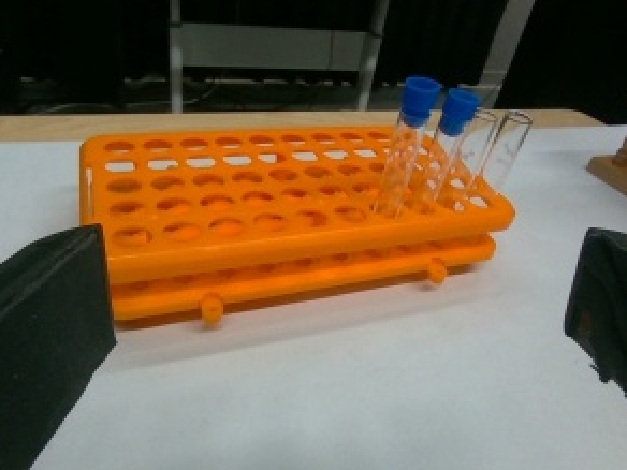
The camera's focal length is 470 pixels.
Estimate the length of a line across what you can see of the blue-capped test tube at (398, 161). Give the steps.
True size ≈ 7.4 cm
Endpoints: (382, 213), (425, 78)
Apparent size = √((425 - 382)² + (213 - 78)²) = 142 px
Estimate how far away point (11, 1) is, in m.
1.654
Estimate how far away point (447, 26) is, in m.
2.361
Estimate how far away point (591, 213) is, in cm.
39.3
